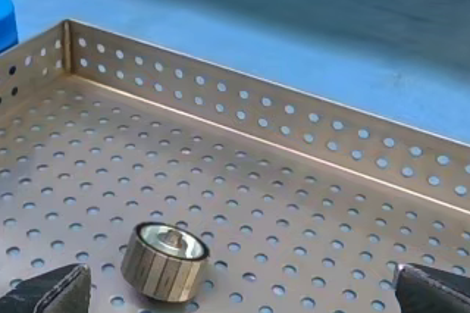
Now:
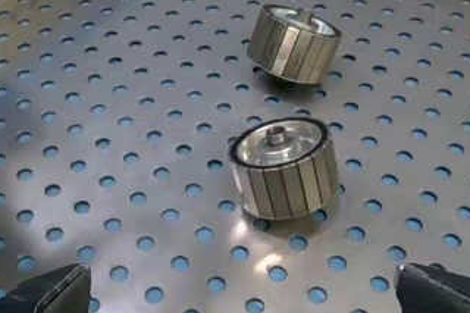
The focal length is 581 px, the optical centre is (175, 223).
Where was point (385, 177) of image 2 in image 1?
out of view
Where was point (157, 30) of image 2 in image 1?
[36, 231]
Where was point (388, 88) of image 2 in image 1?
[256, 296]
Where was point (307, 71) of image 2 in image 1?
[177, 287]
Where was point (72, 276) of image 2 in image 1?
on the gripper
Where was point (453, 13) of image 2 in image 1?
[315, 214]
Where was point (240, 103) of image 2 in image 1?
out of view
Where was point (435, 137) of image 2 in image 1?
out of view
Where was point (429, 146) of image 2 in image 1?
out of view
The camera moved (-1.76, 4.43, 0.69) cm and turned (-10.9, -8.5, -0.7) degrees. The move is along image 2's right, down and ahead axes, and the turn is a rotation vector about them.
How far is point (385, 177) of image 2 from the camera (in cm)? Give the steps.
Same point in image 1: out of view, so can't triangulate
Estimated depth ≈ 22.8 cm
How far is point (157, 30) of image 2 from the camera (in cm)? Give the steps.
Same point in image 1: (36, 231)
Lens distortion: small
With the camera's turn undone = (36, 231) rotated by (10.9, 8.5, 0.7) degrees = (124, 119)
Parallax in y = 119 − 30 = 89 px
Pixels from centre = 119 − 223 = -104 px
Depth = (focal length × move down − pixels from centre × move ahead) ÷ parallax = (581 × 4.43 − (-104) × 0.69) ÷ 89 = (2573.83 − (-71.76)) ÷ 89 = 2645.59 ÷ 89 = 29.7 cm
